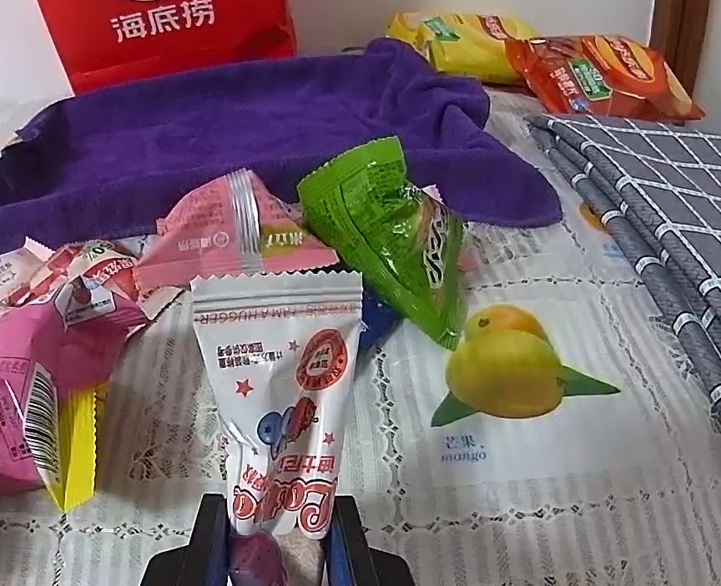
camera-to-green bag at (x=385, y=238) distance (cm): 20.2
less depth (the pink bag at (x=0, y=413) vs the long white snack pouch at (x=281, y=380)): long white snack pouch
measured depth of the surface at (x=304, y=440) (cm): 9.7
measured depth of the purple towel at (x=234, y=146) (cm): 36.2
farther item, the surface at (x=380, y=177) vs the surface at (x=636, y=88): surface at (x=636, y=88)
distance camera to the surface at (x=498, y=97) (cm): 45.5
